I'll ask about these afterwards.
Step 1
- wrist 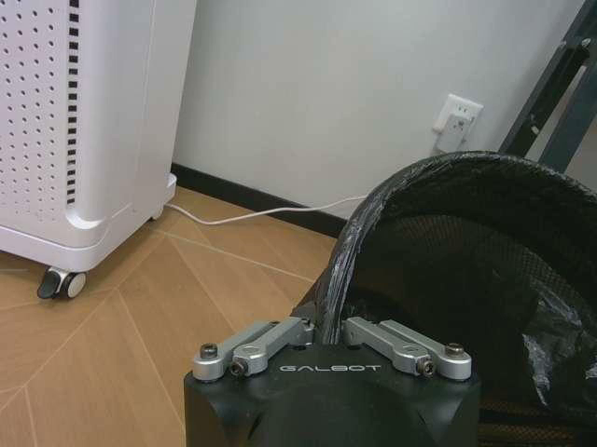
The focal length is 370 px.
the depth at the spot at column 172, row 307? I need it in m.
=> 0.602
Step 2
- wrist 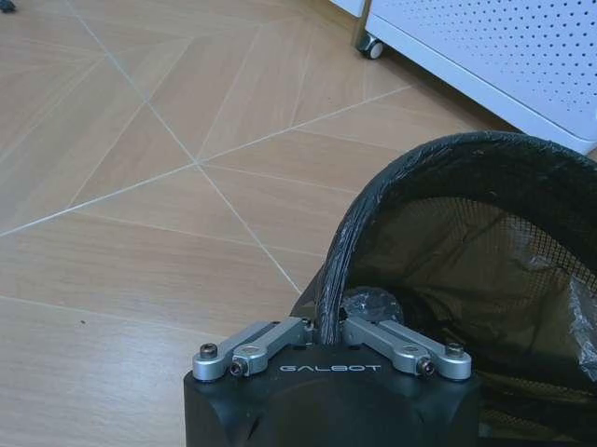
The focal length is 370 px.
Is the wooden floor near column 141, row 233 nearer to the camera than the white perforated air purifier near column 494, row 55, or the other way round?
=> wooden floor
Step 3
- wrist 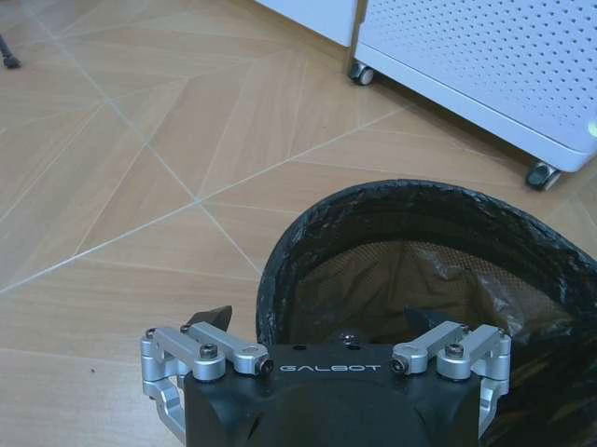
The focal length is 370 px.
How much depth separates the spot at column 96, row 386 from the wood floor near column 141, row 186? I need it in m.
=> 0.220
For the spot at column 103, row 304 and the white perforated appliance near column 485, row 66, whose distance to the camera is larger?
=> white perforated appliance near column 485, row 66
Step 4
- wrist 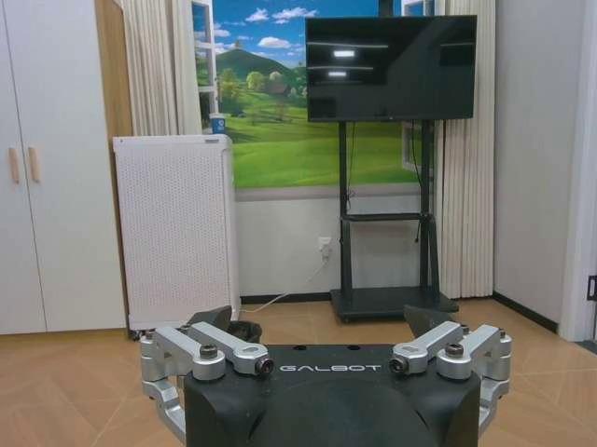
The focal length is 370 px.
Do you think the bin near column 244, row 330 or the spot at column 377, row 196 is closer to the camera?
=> bin near column 244, row 330
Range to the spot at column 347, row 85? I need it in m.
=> 2.045
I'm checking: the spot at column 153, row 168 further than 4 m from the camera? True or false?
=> False
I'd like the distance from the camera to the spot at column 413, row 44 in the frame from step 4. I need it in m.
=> 2.021
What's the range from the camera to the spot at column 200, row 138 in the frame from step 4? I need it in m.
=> 1.787
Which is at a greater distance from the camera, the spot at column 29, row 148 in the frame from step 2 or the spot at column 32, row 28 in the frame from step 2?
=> spot at column 32, row 28 in the frame from step 2
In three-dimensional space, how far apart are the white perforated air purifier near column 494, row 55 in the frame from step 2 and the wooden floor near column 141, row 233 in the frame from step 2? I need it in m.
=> 0.683
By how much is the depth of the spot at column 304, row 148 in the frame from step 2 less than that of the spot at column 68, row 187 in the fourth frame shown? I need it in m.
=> 1.124
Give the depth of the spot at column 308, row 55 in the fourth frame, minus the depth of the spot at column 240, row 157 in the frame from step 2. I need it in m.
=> 1.370
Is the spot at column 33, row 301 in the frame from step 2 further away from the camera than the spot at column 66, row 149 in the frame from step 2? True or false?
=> False
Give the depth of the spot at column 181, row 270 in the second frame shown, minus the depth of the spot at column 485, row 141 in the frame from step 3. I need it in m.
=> -0.320
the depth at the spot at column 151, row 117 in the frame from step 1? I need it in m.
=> 0.578
